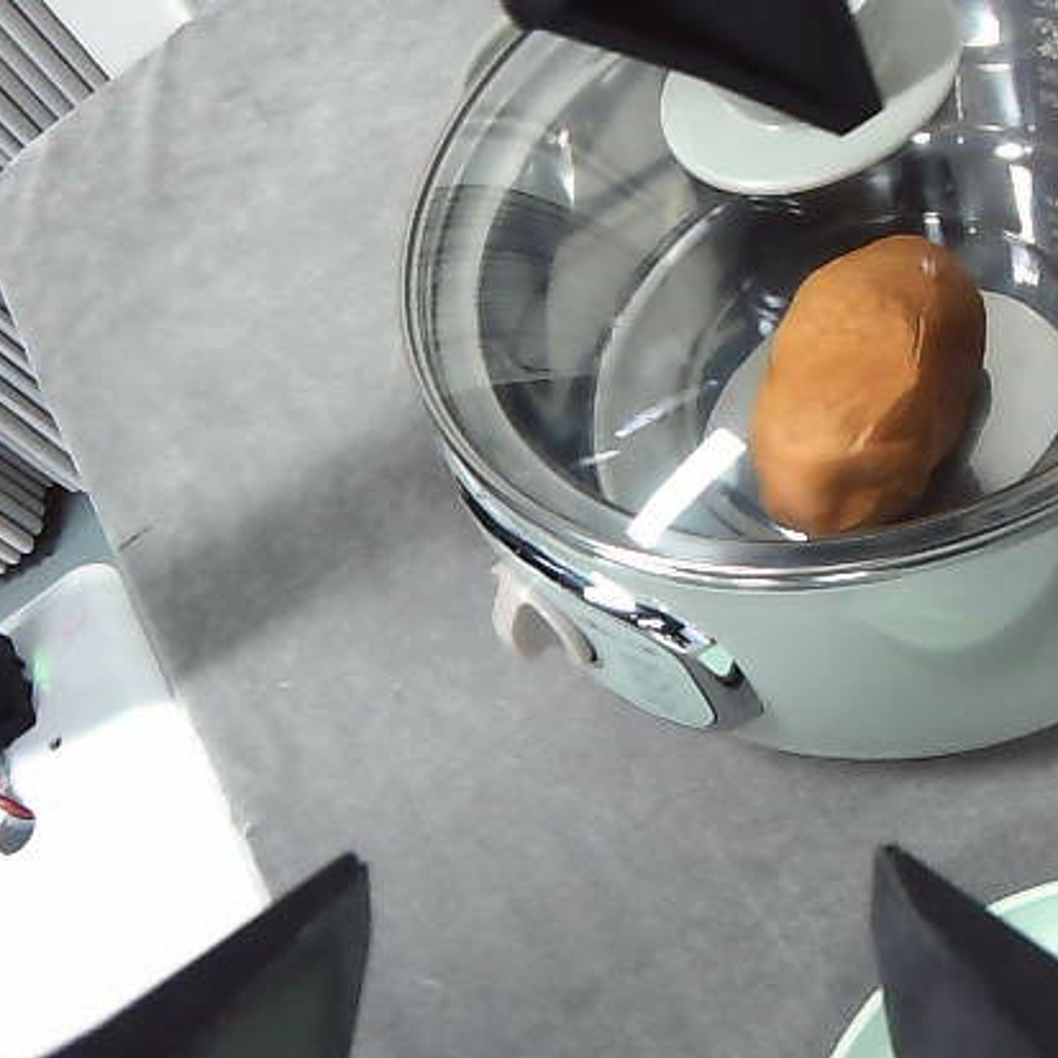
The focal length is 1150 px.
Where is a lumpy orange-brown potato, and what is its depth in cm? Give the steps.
Position in the image: (864, 403)
Edge pixels: (773, 360), (968, 414)
Size in the image = sqrt((968 - 773)^2 + (414 - 360)^2) = 202 px
Actual size ≈ 5.9 cm
Depth = focal length * actual size / size in the image = 1150 * 5.9 / 202 = 33.6 cm
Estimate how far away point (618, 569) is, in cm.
28.2
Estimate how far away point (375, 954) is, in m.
0.399
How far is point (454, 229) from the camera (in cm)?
34.9
